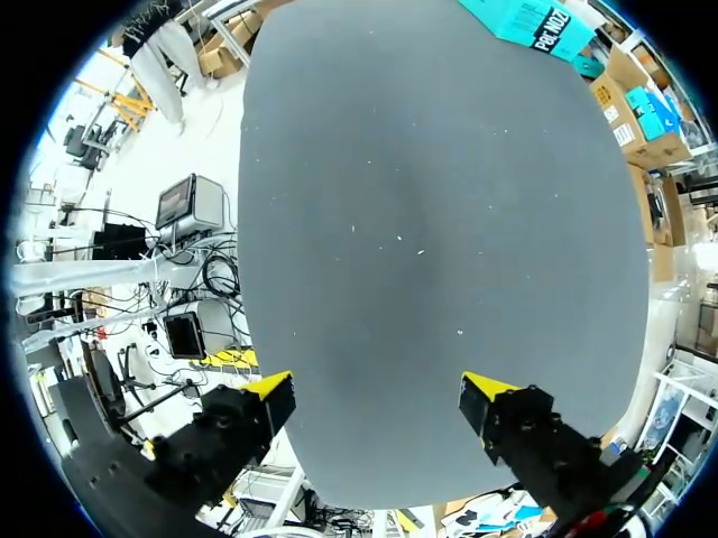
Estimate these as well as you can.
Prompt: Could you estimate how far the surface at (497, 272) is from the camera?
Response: 9.3 inches

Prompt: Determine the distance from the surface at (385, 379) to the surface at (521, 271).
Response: 7.9 inches

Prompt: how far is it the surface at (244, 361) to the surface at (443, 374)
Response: 45.2 inches

